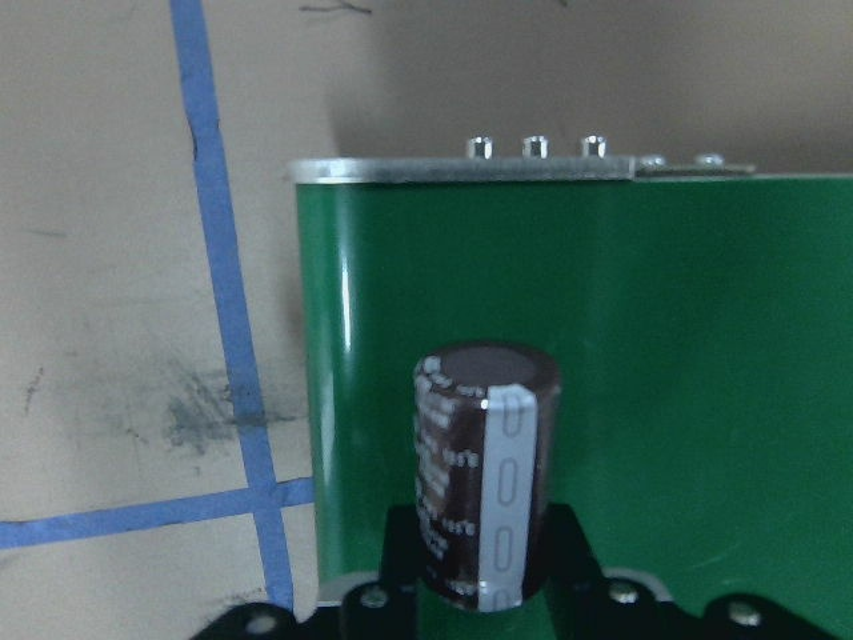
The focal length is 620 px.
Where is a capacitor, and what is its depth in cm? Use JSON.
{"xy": [487, 396], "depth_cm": 12.1}
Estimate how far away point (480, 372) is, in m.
0.130
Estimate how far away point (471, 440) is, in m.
0.123
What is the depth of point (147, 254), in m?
0.207
